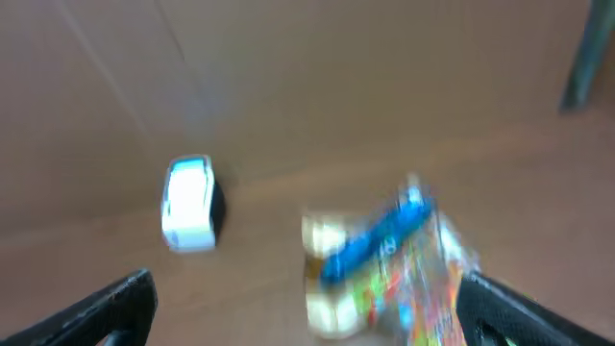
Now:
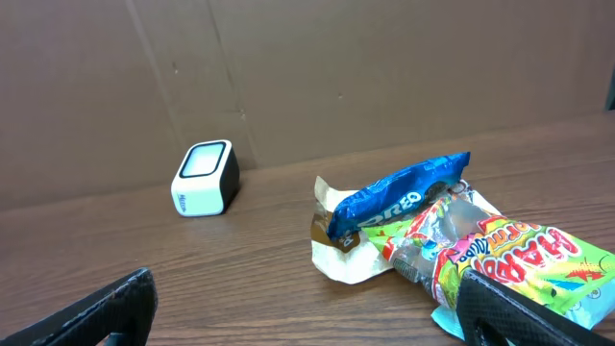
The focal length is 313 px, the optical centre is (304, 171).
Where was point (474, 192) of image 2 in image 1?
[442, 228]
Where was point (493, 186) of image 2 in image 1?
[459, 212]
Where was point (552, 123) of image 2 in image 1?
[513, 128]
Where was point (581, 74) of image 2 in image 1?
[542, 83]
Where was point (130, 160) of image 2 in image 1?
[108, 185]
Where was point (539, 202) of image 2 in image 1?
[497, 231]
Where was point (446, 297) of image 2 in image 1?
out of view
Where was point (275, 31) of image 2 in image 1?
[244, 56]
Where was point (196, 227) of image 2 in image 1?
[191, 264]
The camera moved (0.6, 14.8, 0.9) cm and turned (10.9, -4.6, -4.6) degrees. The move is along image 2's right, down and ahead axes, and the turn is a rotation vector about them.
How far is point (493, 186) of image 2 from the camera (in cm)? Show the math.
Match in image 1: (459, 212)
Lens distortion: small
With the camera's turn undone = (459, 212) rotated by (-10.9, 4.6, 4.6) degrees = (494, 293)
Shift in y = 293 - 186 = 107 px
Pixels from centre = 293 - 171 = 122 px
Depth = (focal length · move down - pixels from centre · move ahead) / shift = (313 · 14.8 - 122 · 0.9) / 107 = (4632.4 - 109.8) / 107 = 4522.6 / 107 = 42.3 cm
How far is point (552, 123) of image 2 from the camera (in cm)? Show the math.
Match in image 1: (513, 128)
Lens distortion: small
With the camera's turn undone = (513, 128) rotated by (-10.9, 4.6, 4.6) degrees = (551, 206)
Shift in y = 206 - 123 = 83 px
Pixels from centre = 206 - 171 = 35 px
Depth = (focal length · move down - pixels from centre · move ahead) / shift = (313 · 14.8 - 35 · 0.9) / 83 = (4632.4 - 31.5) / 83 = 4600.9 / 83 = 55.4 cm
